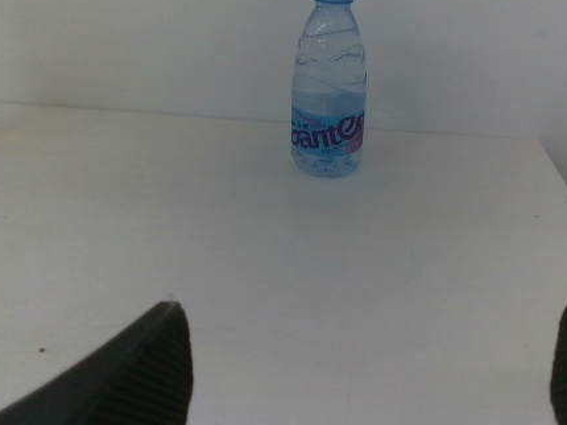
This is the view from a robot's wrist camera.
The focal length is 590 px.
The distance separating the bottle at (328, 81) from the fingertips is 40 centimetres.
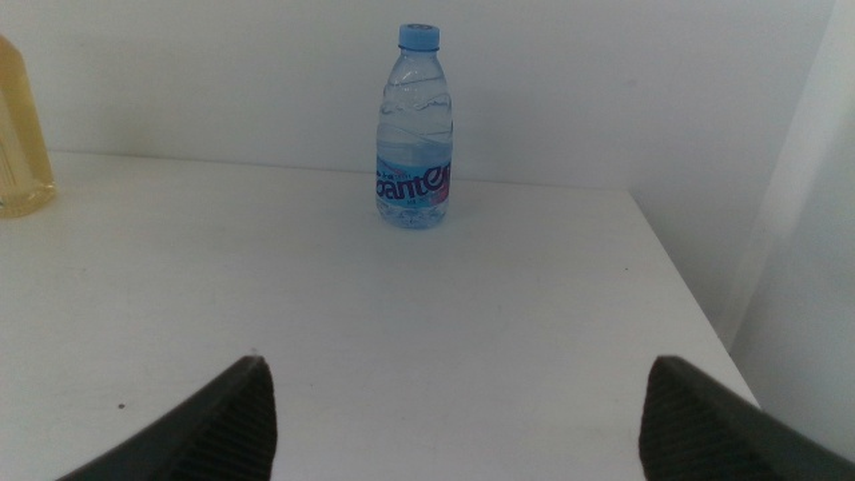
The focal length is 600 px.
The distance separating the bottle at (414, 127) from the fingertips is 40 centimetres.
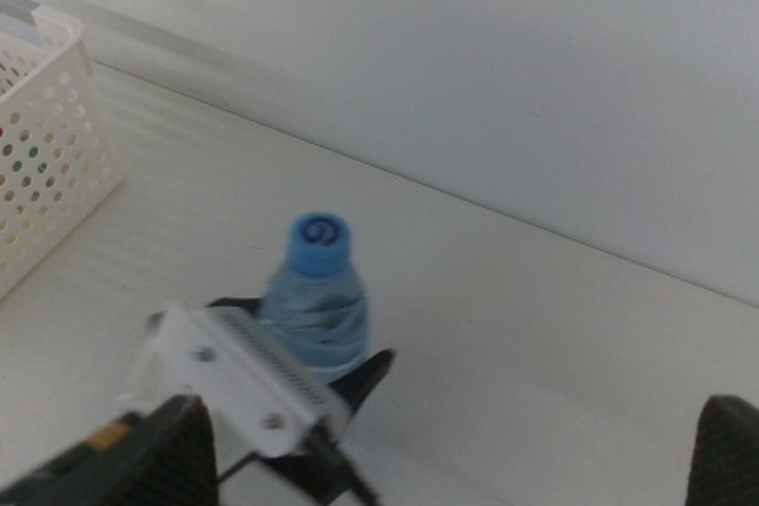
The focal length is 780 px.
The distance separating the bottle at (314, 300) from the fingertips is 30 centimetres.
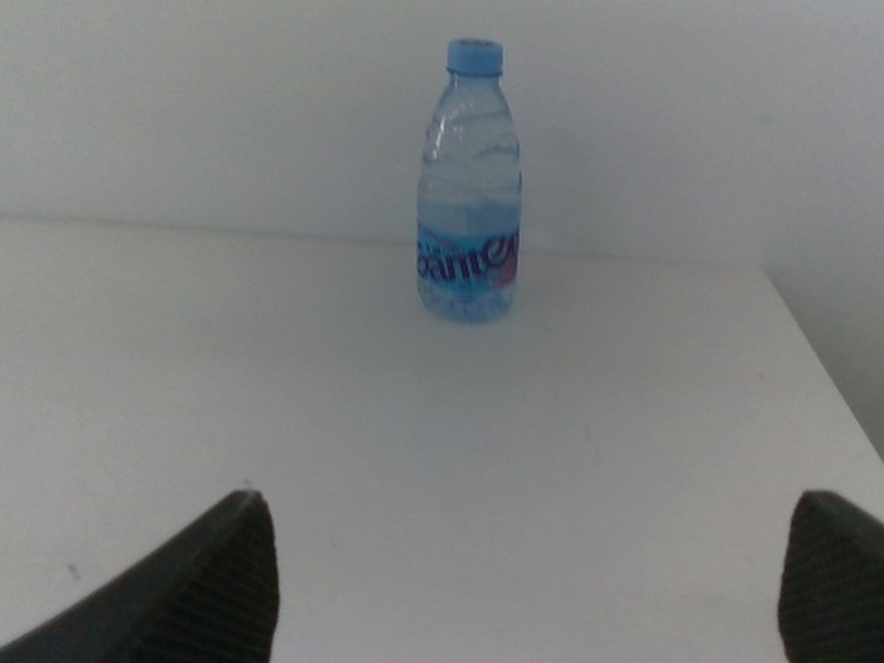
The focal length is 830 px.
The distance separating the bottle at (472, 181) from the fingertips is 40 centimetres.
